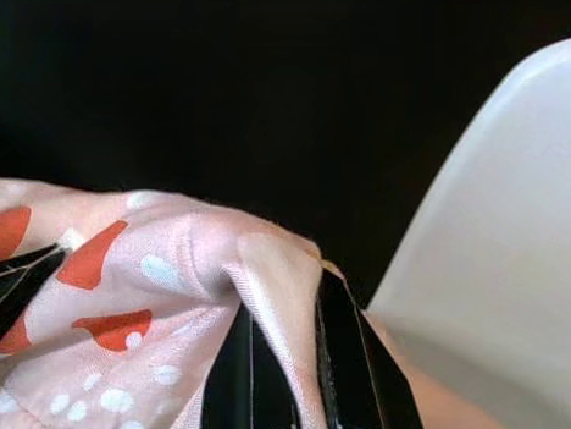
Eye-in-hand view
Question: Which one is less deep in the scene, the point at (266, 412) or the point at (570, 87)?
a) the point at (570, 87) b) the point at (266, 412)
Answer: b)

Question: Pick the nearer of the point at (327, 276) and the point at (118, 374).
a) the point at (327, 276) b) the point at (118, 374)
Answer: a)

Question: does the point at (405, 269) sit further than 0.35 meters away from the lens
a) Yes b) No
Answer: a)

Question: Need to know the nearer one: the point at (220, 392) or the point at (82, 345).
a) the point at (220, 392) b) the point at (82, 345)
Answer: a)

